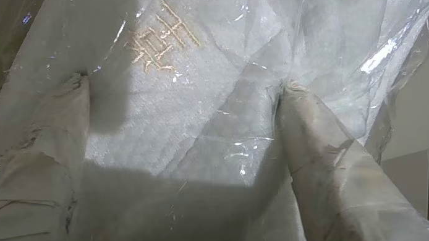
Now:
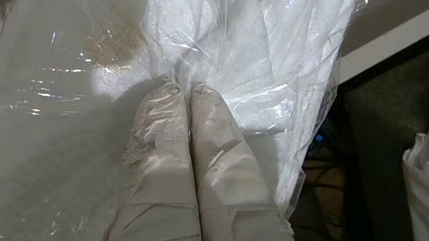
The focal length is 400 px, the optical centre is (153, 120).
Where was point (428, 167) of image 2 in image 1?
out of view
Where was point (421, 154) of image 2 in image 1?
out of view
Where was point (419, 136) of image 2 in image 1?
out of view
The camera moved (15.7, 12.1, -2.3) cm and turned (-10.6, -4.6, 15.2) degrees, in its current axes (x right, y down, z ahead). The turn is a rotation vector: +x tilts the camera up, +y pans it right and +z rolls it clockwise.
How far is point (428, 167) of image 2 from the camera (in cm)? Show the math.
Match in image 1: out of view, so can't triangulate
Depth by eye: about 70.1 cm
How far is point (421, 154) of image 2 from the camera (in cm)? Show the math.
Match in image 1: out of view, so can't triangulate
Depth by eye: about 71.9 cm
